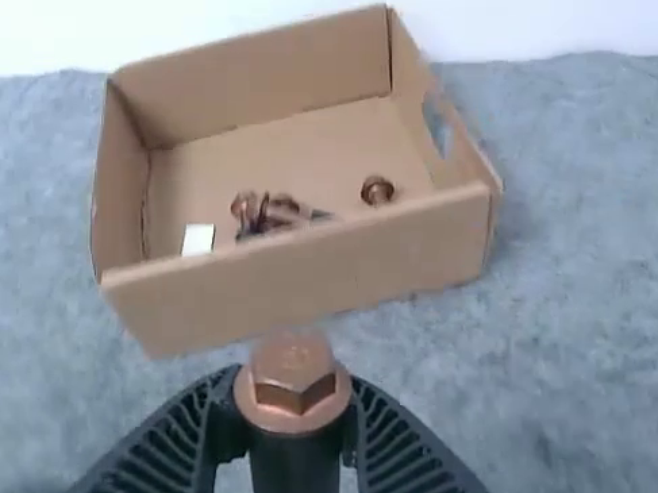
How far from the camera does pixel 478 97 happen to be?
43.5 cm

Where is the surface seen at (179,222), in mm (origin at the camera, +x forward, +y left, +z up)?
(385, 95, 15)

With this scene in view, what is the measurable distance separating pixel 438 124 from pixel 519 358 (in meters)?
0.141

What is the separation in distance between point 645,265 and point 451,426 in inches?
5.46

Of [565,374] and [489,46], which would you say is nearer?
[565,374]

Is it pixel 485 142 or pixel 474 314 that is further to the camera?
pixel 485 142

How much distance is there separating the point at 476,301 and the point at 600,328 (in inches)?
2.40

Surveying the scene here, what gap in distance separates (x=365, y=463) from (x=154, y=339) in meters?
0.233

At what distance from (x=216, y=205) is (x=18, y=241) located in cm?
13.2

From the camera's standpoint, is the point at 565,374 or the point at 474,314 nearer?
the point at 565,374

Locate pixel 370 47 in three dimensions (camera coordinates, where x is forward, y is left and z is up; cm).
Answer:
(42.2, -2.8, 13.5)

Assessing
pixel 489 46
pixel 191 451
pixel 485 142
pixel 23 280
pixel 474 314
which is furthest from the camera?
pixel 489 46

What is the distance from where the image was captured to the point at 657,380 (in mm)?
280

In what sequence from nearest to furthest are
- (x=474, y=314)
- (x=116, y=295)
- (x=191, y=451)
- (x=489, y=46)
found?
(x=191, y=451) → (x=116, y=295) → (x=474, y=314) → (x=489, y=46)

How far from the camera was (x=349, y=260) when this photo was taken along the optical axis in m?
0.301

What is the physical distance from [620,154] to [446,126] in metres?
0.120

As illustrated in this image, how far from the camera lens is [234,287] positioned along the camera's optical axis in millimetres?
293

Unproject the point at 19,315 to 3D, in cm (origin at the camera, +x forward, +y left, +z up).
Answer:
(35.6, 18.1, -4.0)

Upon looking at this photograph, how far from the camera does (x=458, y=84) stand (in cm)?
45.0

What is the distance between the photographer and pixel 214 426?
0.364ft

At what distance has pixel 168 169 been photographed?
42.0 cm

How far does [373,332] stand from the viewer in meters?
0.317

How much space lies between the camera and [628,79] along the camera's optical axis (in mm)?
428
